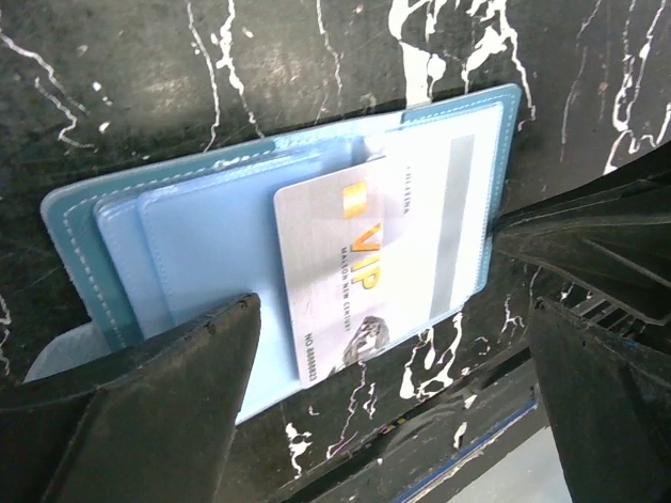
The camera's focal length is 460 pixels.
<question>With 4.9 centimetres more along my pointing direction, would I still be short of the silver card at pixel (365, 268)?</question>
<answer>no</answer>
